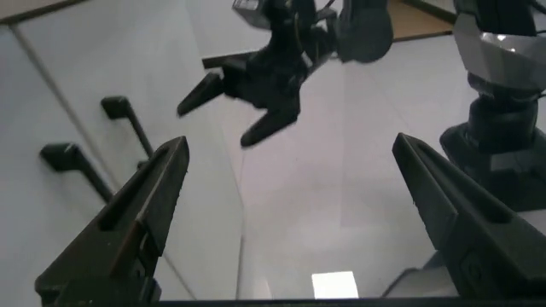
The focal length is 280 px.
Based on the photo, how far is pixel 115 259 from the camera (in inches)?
2.78

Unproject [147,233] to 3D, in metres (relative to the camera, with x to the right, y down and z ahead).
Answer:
(-0.037, 0.023, 0.084)

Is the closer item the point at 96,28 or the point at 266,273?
the point at 96,28

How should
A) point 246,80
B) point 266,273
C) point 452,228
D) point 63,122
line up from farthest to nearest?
point 266,273, point 246,80, point 63,122, point 452,228

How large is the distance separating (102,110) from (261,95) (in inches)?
6.62

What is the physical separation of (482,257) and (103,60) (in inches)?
13.96

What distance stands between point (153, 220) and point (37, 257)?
0.182 meters

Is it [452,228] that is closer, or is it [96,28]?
[452,228]

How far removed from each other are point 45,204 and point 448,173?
0.263m

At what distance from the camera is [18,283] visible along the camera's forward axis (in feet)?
0.610

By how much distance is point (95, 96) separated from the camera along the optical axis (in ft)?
0.929

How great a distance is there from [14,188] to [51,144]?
0.040m

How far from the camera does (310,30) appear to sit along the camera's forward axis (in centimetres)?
30.1

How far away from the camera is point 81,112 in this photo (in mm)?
262

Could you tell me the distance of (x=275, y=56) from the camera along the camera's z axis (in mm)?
301

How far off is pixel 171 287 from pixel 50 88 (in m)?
0.313

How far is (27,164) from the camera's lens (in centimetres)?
20.1

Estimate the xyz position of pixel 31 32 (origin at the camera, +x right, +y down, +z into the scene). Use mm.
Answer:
(-182, -93, 211)

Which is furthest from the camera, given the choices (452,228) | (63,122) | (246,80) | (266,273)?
(266,273)

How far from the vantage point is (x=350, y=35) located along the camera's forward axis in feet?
1.074

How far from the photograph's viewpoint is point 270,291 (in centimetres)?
77.4

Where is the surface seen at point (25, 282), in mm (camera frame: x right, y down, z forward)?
(-169, 87, 191)

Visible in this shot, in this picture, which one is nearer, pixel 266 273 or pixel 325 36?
pixel 325 36
